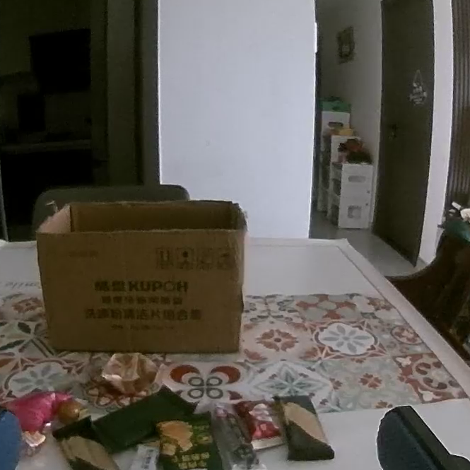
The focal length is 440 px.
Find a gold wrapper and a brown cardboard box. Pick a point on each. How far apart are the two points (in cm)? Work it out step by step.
Gold wrapper: at (128, 373), depth ≈ 42.7 cm
Brown cardboard box: at (143, 278), depth ≈ 46.6 cm
Offset in the image plane ≈ 9.6 cm
Depth offset = 46.6 − 42.7 = 3.9 cm
Distance = √(offset in the image plane² + depth offset²) = √(9.6² + 3.9²) = 10.4 cm
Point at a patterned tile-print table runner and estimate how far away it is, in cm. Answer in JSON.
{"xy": [348, 351], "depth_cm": 50.7}
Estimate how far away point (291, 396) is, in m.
0.41
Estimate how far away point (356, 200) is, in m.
3.62
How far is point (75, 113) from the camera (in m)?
1.73
